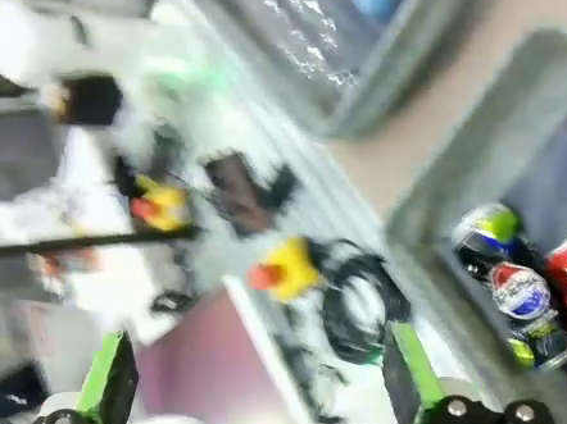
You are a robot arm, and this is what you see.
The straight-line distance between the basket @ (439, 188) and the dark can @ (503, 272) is 9 centimeters.
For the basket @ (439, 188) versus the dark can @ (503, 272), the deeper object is the basket.
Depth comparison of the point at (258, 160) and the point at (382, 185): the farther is the point at (258, 160).
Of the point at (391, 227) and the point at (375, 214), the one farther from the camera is the point at (375, 214).
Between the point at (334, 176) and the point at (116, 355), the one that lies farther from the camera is the point at (334, 176).
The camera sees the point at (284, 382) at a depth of 73 centimeters.
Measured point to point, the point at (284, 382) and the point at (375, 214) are 40 centimeters apart.
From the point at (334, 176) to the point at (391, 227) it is 33 centimeters.
